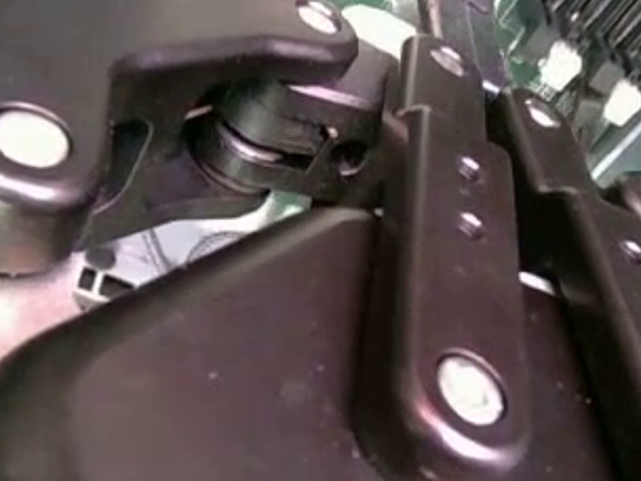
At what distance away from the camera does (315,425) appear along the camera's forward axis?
0.07m

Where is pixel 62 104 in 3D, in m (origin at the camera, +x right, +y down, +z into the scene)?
(-0.027, -0.014, 0.090)

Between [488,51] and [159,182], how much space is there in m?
0.07

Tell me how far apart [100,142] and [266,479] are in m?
0.04

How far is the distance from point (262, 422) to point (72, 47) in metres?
0.05

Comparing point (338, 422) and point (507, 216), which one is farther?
point (507, 216)

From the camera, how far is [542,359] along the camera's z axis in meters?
0.10

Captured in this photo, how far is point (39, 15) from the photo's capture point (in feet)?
0.33

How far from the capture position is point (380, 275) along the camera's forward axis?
9.1 cm

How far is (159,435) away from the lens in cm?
6.6

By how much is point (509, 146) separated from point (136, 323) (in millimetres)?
76

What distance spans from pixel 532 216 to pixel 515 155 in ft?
0.04

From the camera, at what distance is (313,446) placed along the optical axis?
0.07m

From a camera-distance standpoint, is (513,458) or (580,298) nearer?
(513,458)

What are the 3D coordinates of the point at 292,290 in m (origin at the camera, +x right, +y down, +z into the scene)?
(-0.003, 0.005, 0.086)

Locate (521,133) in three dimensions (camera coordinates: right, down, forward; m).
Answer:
(0.032, -0.017, 0.132)

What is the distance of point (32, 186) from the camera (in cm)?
8.0

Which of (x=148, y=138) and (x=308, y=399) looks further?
(x=148, y=138)

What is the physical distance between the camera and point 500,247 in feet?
0.32

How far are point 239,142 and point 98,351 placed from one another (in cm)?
6.5

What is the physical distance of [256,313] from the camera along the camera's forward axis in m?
0.08
